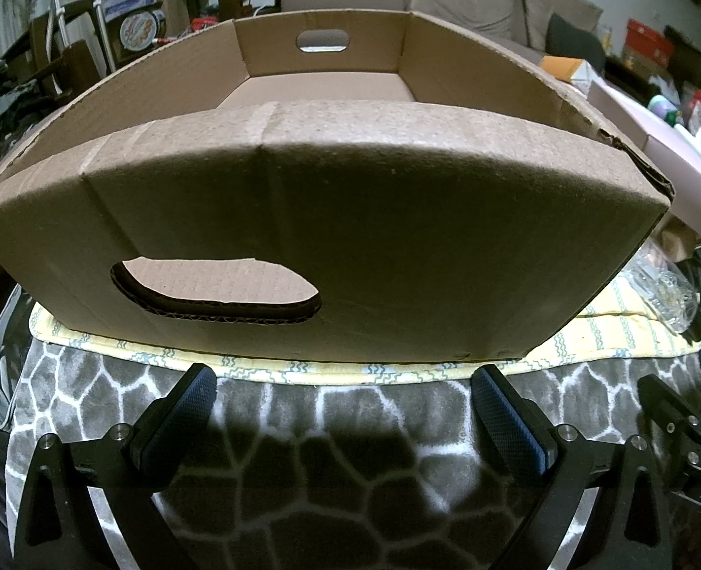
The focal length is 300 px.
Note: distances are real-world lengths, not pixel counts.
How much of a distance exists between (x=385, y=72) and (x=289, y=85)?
4.80 inches

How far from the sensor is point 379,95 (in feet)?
0.874

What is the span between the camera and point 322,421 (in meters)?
0.102

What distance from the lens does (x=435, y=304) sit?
2.84 inches

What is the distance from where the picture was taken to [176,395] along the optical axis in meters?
0.081

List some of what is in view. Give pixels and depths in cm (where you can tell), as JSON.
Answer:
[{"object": "yellow checked cloth", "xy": [642, 328]}, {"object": "open cardboard box", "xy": [370, 239], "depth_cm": 5.3}, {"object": "grey patterned blanket", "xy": [346, 481], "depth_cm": 8.9}]

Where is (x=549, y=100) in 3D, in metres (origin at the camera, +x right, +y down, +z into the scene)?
(0.069, -0.062, 0.073)

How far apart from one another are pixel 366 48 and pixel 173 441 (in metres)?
0.398

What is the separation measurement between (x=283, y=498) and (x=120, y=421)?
0.251 ft

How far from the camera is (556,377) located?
0.109 meters

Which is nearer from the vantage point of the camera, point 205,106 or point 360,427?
point 360,427

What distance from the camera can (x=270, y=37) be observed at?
0.267 meters

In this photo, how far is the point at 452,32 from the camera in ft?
0.462

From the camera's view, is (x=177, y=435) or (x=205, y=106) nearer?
(x=177, y=435)

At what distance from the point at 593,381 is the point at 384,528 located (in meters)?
0.114

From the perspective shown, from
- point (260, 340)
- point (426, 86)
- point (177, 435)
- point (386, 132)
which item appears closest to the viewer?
point (386, 132)

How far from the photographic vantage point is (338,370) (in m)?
0.111

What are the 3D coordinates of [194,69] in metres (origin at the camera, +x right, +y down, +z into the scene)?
(-0.138, -0.193, 0.196)
